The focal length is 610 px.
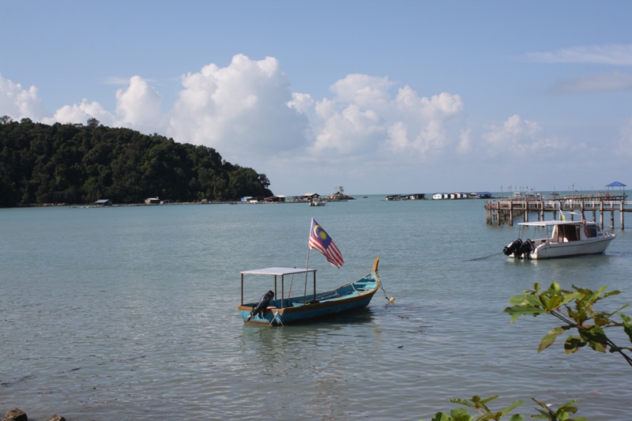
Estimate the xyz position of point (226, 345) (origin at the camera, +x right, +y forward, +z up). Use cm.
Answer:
(-273, 1845, -412)

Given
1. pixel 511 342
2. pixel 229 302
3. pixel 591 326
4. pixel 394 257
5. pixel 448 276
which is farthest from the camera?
pixel 394 257

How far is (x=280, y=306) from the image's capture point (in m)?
21.8

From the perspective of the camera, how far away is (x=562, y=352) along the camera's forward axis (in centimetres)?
1650

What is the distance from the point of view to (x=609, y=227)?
6888 cm

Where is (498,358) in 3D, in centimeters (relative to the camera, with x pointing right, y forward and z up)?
(482, 1595, -391)

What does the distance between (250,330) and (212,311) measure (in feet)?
13.5

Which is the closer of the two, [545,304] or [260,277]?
[545,304]

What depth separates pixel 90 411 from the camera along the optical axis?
43.3ft

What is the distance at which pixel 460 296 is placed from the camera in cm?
2594

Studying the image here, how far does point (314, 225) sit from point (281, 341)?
4610 millimetres

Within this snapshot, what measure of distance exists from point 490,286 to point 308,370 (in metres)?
15.5

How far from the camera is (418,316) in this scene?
21906mm

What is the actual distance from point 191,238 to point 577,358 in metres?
54.2

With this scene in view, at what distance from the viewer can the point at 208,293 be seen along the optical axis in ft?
93.9

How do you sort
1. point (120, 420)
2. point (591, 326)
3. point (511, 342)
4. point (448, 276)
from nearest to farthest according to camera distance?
point (591, 326), point (120, 420), point (511, 342), point (448, 276)

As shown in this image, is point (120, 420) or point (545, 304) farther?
point (120, 420)

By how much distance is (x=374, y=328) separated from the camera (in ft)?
66.3

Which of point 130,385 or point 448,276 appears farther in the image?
point 448,276

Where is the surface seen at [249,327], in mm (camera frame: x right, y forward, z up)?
(-2273, 20609, -3981)

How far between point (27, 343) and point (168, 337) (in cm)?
440

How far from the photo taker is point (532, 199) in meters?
77.8

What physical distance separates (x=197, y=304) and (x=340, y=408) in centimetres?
1373
